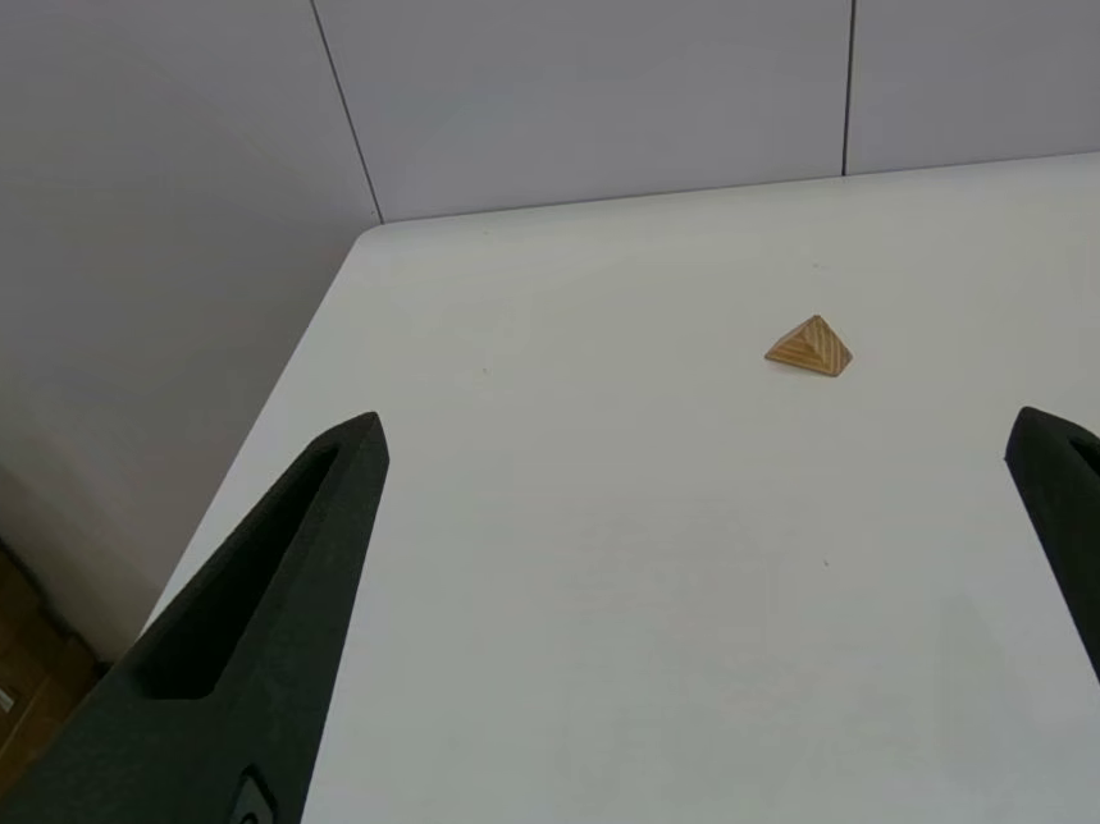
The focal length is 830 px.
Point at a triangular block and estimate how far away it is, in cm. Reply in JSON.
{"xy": [809, 347], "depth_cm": 48.9}
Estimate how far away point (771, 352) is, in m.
0.506
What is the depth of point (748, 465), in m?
0.437
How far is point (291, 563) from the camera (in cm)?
8.7
